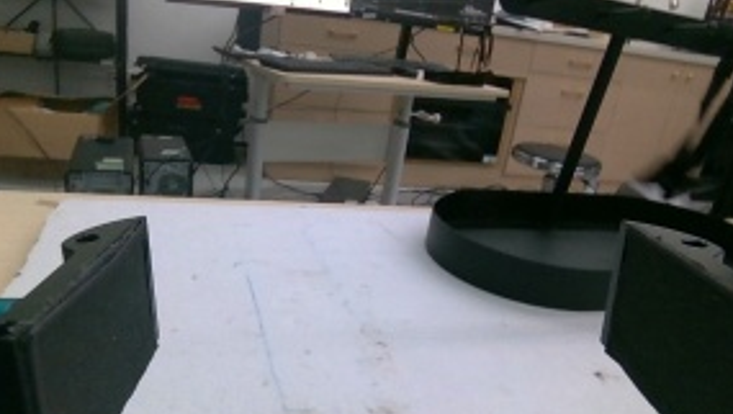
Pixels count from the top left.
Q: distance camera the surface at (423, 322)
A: 32.5 cm
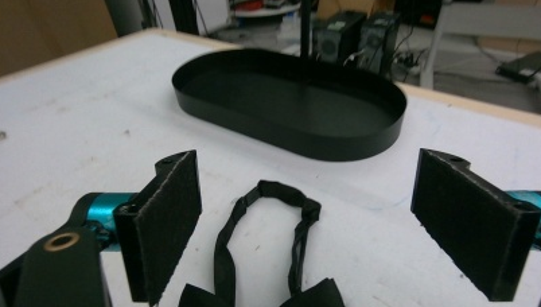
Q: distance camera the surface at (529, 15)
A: 137.3 cm
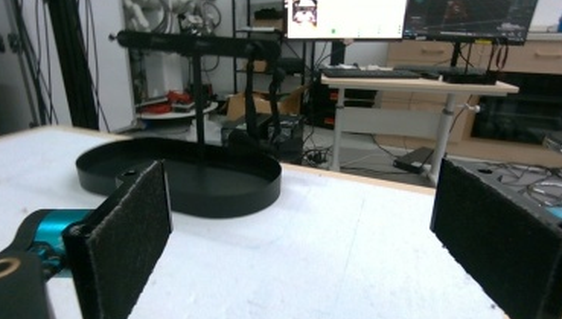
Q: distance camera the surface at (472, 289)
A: 28.5 cm
